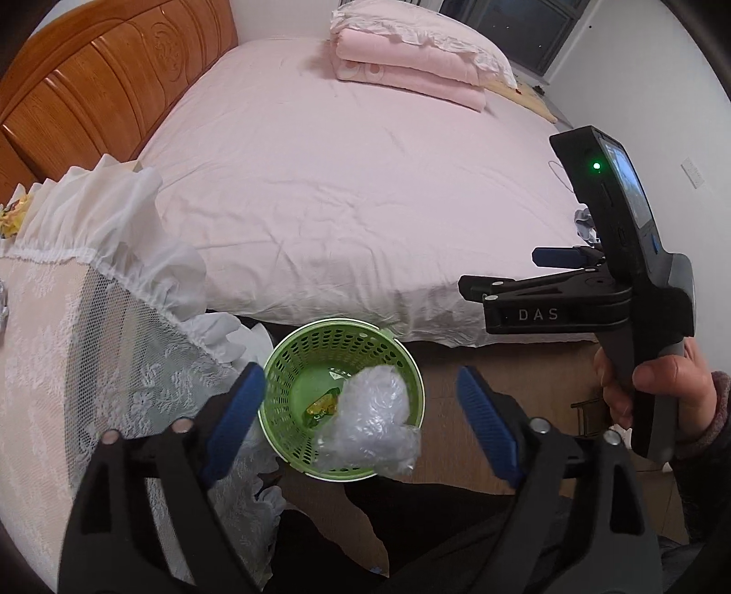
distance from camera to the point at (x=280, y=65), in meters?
Maybe 0.848 meters.

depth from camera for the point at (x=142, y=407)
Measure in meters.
Around 0.193 meters.

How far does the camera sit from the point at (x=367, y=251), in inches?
Roughly 21.7 inches from the viewpoint.

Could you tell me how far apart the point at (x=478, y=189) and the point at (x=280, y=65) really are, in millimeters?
Estimated: 957 millimeters.

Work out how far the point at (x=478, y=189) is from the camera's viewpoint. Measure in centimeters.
Maybe 70.5 centimeters.

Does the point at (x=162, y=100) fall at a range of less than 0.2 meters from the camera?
no

